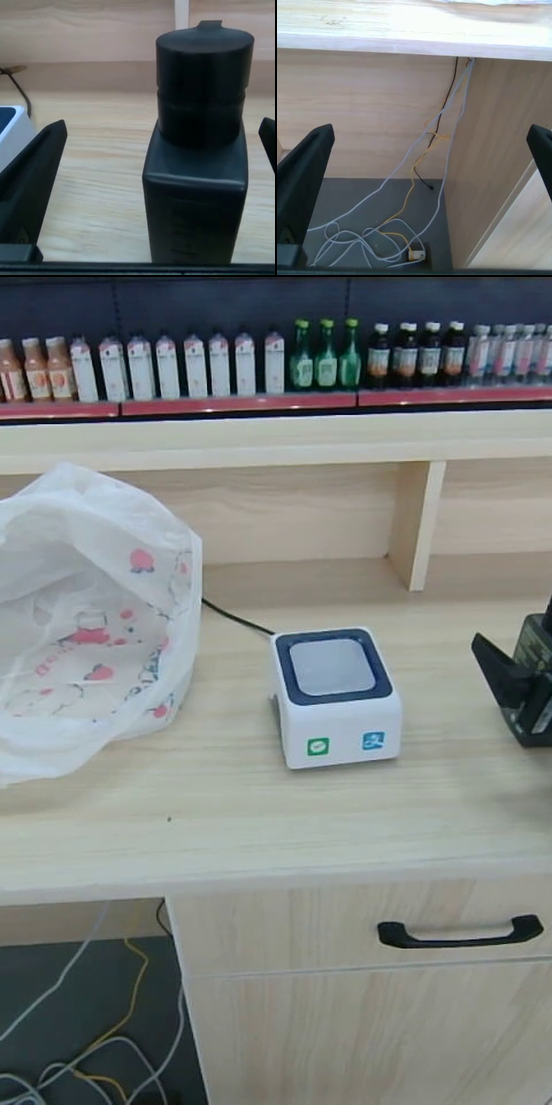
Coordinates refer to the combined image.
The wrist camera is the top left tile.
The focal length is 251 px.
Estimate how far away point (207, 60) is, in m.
0.066
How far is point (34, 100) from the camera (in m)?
0.370
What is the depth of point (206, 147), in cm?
8.4
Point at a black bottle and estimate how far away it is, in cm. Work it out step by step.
Position in the image: (200, 153)
Endpoints: (150, 140), (245, 144)
Span in pixels = sqrt((245 - 150)^2 + (144 - 140)^2) = 95 px
Physical span ≈ 3.3 cm
Distance from the camera = focal length * physical span / span in pixels = 251 * 3.3 / 95 = 8.7 cm
